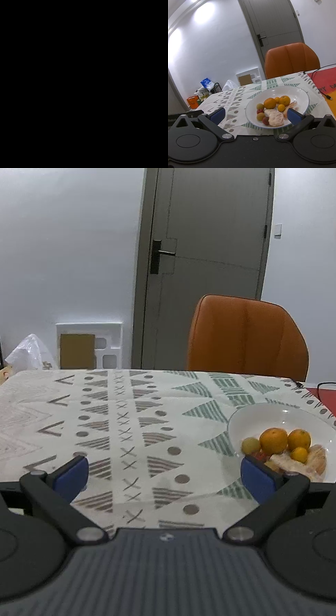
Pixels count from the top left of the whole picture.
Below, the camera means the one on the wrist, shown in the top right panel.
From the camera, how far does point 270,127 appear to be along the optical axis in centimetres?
22.3

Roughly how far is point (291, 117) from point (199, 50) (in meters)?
2.196

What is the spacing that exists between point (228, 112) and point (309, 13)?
140.1 centimetres

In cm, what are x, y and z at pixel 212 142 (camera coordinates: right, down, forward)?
(-2.4, 3.5, 4.7)

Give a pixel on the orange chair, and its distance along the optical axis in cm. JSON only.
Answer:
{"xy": [291, 58], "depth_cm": 75.5}

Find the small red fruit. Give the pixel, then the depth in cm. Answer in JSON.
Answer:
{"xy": [265, 119], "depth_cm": 25.5}

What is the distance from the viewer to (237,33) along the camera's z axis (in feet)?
5.144

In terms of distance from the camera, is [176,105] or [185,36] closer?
[185,36]

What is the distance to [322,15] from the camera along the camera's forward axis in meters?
0.605

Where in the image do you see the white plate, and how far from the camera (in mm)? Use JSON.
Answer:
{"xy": [298, 90], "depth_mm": 309}

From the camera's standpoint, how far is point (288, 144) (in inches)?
1.83

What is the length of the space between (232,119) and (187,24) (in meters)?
2.429

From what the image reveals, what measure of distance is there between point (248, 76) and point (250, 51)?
0.464 metres

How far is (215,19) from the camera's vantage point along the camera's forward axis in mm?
1490

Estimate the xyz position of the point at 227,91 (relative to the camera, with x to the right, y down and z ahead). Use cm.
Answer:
(-16.3, 4.9, 63.1)

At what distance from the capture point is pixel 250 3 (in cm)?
129.7

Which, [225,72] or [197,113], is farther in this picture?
[225,72]

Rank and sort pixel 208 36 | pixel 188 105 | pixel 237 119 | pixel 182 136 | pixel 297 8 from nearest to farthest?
pixel 182 136 → pixel 237 119 → pixel 297 8 → pixel 208 36 → pixel 188 105

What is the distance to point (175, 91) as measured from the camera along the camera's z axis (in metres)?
2.123

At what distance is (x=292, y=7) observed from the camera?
1.206 metres
